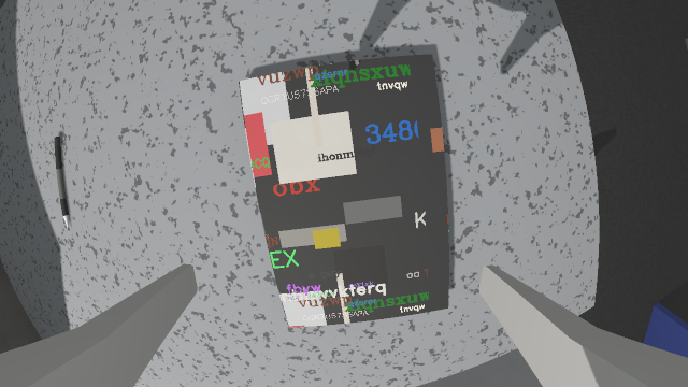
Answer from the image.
[request] Is the book seen at (352, 188) out past 11 cm from the camera?
[A] Yes
[B] No
[reply] [A]
[request] Is the pen seen at (60, 180) out past 9 cm from the camera?
[A] No
[B] Yes
[reply] [B]
[request] Is the surface at (71, 108) out past 10 cm from the camera?
[A] No
[B] Yes
[reply] [B]
